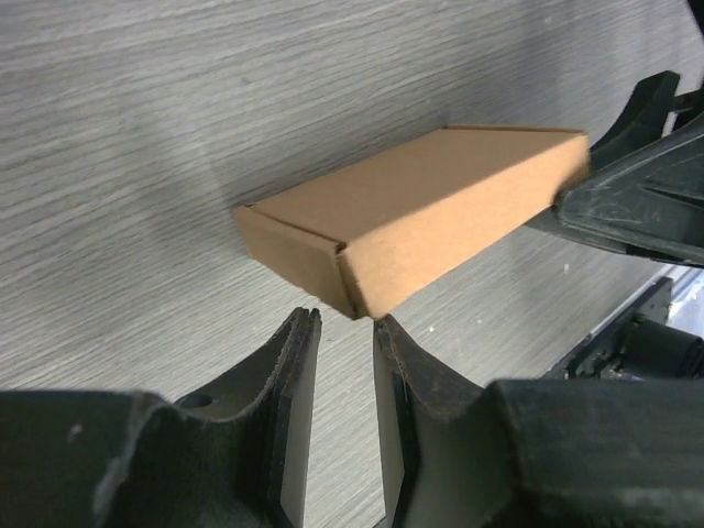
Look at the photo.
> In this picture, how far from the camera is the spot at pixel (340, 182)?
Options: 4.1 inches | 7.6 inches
7.6 inches
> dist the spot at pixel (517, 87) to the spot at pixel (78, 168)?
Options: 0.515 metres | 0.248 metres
0.248 metres
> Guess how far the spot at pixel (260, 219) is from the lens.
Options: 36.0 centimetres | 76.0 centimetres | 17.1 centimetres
17.1 centimetres
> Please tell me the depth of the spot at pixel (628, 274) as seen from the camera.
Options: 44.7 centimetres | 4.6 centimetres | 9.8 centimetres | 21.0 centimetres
44.7 centimetres
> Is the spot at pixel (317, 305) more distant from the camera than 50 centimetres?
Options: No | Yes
No
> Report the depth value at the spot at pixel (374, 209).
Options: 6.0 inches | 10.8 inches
6.0 inches
